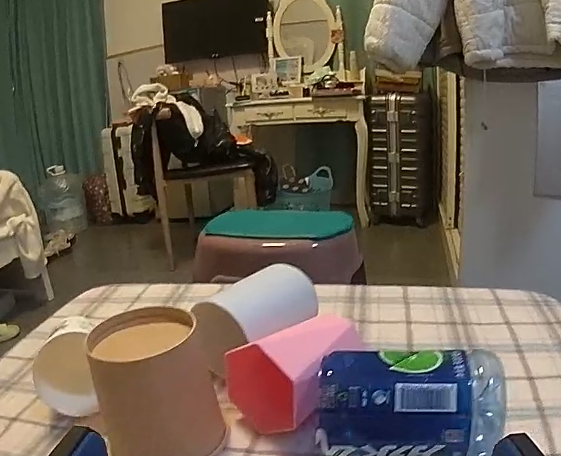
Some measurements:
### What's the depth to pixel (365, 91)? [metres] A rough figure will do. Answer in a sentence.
Pixel (365, 91) lies at roughly 2.4m from the camera.

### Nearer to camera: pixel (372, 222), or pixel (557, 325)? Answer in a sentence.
Of pixel (372, 222) and pixel (557, 325), the one in front from the camera's view is pixel (557, 325).

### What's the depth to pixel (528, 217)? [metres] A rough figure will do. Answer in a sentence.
The camera sees pixel (528, 217) at a depth of 1.2m.

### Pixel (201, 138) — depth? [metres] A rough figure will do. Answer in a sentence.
Pixel (201, 138) lies at roughly 2.0m from the camera.

